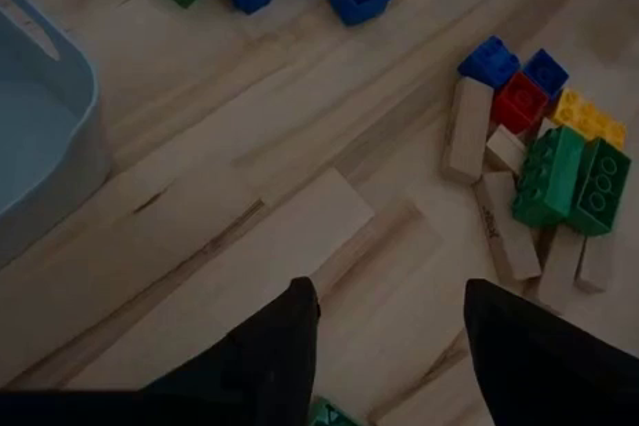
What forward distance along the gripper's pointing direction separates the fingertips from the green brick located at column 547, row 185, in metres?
0.177 metres
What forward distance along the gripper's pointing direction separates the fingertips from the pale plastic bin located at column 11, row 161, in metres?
0.130 metres
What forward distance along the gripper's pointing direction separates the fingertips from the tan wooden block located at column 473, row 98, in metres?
0.235 metres
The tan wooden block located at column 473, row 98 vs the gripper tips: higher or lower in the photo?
higher
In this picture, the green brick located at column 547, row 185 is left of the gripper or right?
right
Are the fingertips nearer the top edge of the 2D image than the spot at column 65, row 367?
yes
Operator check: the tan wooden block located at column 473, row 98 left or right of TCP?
right
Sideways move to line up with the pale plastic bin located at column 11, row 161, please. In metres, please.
0.189 metres left
